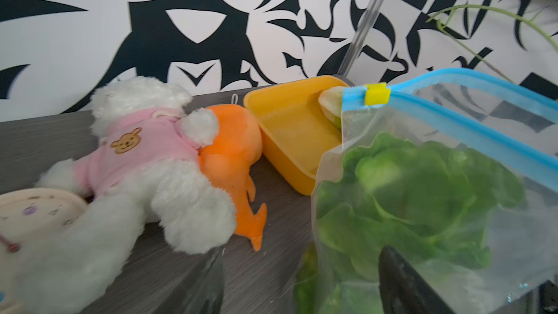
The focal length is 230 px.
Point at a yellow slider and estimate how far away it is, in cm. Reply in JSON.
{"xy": [377, 94], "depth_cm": 15.4}
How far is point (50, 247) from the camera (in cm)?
19.3
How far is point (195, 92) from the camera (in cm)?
53.2
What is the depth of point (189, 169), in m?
0.279
